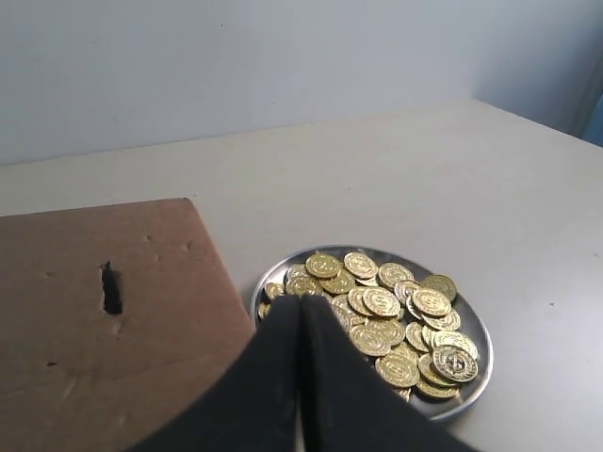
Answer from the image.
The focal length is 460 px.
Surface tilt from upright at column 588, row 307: 90 deg
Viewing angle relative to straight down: 57 deg
